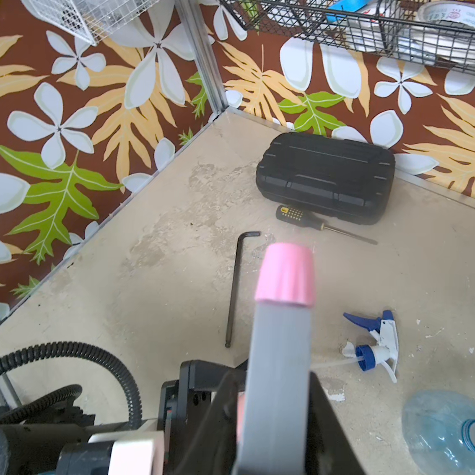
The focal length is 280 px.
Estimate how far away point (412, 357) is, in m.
0.40
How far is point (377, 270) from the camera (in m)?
0.48
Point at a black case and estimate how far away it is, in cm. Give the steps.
Location: (326, 175)
Endpoints: (262, 156), (390, 190)
Apparent size = sqrt((390 - 262)^2 + (190 - 156)^2) = 132 px
Actual size: about 24.6 cm
Depth = focal length * actual size / apparent size = 280 * 24.6 / 132 = 52.2 cm
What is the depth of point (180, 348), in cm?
46.7
